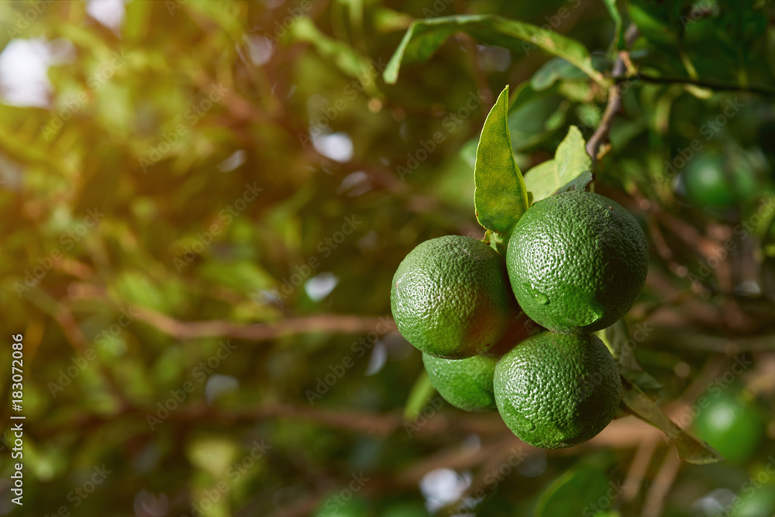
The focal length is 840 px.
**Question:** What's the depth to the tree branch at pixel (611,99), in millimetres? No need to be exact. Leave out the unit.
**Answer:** 352

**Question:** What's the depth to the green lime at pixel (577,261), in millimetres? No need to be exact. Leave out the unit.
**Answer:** 296

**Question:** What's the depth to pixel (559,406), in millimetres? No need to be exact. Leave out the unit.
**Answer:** 304

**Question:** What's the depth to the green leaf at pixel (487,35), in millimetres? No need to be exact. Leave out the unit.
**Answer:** 375

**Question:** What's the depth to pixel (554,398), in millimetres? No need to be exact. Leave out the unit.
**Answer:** 303

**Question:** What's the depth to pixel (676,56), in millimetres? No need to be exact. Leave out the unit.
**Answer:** 388

